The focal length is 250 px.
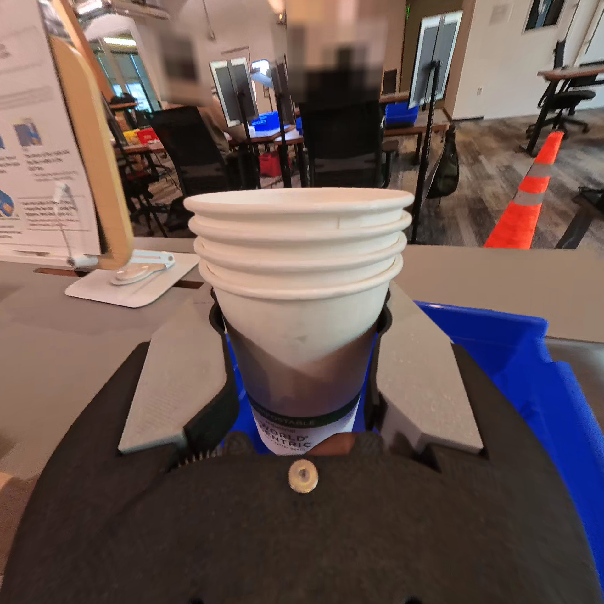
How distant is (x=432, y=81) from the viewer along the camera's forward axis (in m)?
1.26

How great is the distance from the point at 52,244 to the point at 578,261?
72.6 centimetres

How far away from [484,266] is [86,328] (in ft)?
2.03

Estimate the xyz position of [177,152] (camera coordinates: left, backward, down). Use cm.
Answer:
(96.3, -195.6, -115.5)

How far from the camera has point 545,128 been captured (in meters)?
3.83

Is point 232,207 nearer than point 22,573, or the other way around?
point 22,573

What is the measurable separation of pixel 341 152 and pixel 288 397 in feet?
5.95

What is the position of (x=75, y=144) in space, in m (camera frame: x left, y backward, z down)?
(0.250, -0.279, -0.174)

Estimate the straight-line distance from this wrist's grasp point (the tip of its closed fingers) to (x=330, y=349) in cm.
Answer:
6.4

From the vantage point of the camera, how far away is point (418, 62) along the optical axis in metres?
1.19

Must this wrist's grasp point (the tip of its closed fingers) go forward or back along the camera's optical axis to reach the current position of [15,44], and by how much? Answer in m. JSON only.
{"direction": "forward", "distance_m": 0.109}

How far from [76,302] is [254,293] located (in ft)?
1.78

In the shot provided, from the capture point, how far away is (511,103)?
472.3 centimetres

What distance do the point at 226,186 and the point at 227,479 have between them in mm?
2263

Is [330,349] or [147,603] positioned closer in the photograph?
[147,603]

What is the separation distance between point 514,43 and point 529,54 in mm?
307

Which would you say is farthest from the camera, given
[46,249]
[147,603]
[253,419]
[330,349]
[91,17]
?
[91,17]

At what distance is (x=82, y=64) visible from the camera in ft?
0.82

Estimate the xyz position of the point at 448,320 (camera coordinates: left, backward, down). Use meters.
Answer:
(-0.110, -0.190, 0.014)

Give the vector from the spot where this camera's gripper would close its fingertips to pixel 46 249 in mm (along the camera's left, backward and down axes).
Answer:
(344, -189, -56)

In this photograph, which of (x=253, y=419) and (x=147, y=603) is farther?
(x=253, y=419)

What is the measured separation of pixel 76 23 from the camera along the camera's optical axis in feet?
14.49

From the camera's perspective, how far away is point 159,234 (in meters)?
2.65

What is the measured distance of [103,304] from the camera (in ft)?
1.45

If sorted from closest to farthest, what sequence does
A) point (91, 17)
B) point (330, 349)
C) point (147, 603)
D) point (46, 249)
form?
point (147, 603)
point (330, 349)
point (46, 249)
point (91, 17)

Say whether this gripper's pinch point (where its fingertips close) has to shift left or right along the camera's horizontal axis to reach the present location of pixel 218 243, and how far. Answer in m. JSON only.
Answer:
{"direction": "left", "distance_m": 0.027}

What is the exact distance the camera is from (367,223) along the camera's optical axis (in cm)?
7.7
